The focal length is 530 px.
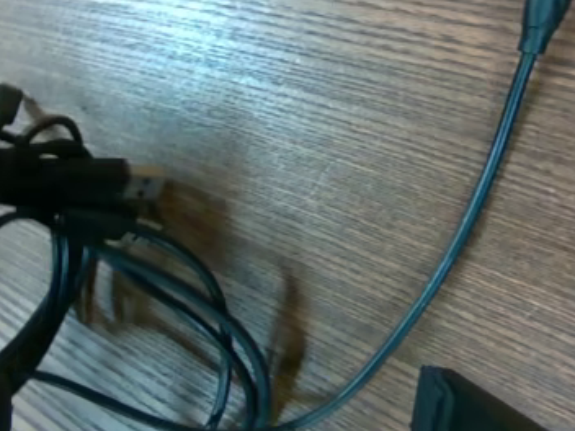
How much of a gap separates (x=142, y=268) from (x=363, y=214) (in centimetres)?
7.4

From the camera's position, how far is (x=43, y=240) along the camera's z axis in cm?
21.0

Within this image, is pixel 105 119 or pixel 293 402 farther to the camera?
pixel 105 119

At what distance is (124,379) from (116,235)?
5.9 centimetres

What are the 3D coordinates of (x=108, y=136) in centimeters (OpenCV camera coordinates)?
(-6.9, -3.1, 19.8)

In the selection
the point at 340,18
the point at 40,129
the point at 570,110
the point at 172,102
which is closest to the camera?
the point at 570,110

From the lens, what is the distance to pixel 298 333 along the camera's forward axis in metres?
0.168

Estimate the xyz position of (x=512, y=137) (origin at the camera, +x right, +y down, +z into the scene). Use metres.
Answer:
(0.058, -0.021, 0.147)

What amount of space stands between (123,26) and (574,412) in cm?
18.8

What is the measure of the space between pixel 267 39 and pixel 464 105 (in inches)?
2.57

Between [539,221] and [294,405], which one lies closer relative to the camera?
[539,221]

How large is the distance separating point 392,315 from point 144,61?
125mm

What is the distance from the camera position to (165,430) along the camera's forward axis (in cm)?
18.2

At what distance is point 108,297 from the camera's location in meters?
0.196

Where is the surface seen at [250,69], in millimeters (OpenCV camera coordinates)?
(-12, -49, 175)

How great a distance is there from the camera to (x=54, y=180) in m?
0.157

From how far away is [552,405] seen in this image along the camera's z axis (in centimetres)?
14.2

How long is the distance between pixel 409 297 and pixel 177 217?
8.2 centimetres

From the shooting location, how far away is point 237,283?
17.6 cm

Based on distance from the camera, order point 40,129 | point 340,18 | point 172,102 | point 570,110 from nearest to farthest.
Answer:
1. point 570,110
2. point 340,18
3. point 172,102
4. point 40,129

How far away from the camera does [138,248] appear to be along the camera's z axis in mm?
191

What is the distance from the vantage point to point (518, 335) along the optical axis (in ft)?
0.477
